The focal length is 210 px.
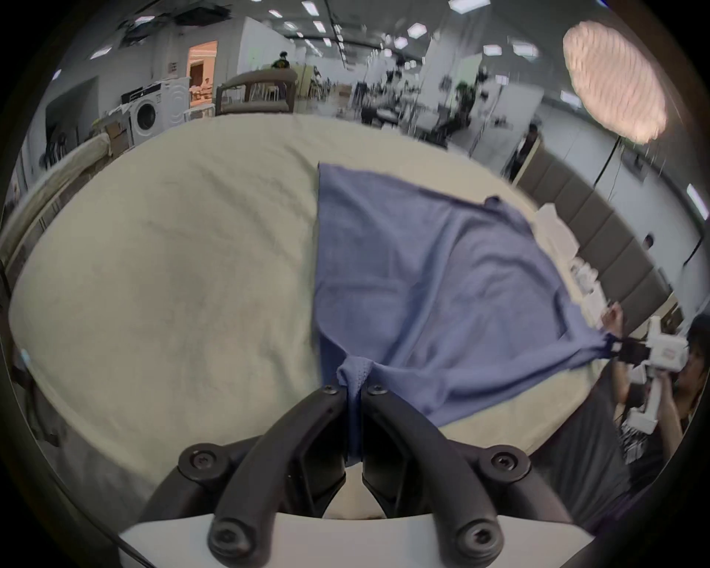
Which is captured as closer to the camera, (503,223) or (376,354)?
(376,354)

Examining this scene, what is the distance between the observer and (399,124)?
331.3 cm

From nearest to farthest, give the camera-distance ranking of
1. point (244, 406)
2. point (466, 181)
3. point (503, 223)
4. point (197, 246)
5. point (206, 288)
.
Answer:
point (244, 406)
point (206, 288)
point (197, 246)
point (503, 223)
point (466, 181)

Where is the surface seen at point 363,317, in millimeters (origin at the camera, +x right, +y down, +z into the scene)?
(7, 31, 197)

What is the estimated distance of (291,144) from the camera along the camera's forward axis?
0.44 metres

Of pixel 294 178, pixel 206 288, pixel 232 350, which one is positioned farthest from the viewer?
pixel 294 178

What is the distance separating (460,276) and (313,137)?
0.56 meters

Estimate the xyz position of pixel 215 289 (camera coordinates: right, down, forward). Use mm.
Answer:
(-135, 5, 174)

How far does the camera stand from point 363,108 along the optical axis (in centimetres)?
305.2

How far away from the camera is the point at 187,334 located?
0.463ft

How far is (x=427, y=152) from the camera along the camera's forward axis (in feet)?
2.39

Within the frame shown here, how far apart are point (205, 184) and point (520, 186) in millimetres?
1566

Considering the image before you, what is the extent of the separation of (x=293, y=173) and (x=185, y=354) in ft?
1.10

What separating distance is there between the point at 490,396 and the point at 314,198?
34.7 centimetres

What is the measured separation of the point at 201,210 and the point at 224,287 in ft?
0.49

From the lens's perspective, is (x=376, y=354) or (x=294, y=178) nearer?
(x=376, y=354)

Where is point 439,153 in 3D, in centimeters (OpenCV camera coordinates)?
(39.8, -62.2, 81.6)

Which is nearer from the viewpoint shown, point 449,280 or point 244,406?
point 244,406

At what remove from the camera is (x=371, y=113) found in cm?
299.3

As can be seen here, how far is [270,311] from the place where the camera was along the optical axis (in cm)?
17.8

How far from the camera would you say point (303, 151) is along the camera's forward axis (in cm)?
42.2

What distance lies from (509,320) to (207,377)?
0.35 m

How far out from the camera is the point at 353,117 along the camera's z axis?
11.568 ft
